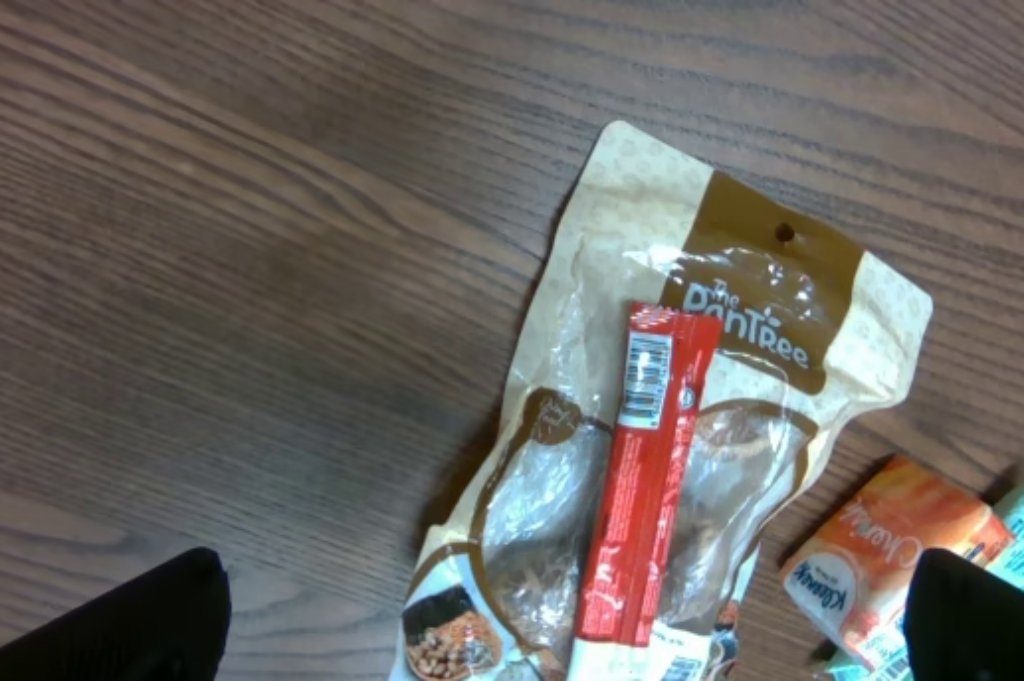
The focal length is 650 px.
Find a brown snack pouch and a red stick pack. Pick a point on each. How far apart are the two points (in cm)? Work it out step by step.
Brown snack pouch: at (716, 396), depth ≈ 23.3 cm
Red stick pack: at (644, 493), depth ≈ 22.9 cm
Difference across the image ≈ 4.3 cm
Depth difference = 23.3 - 22.9 = 0.4 cm
Distance = √(difference across the image² + depth difference²) = √(4.3² + 0.4²) = 4.3 cm
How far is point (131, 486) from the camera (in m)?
0.241
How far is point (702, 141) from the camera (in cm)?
24.1
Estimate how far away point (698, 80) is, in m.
0.236
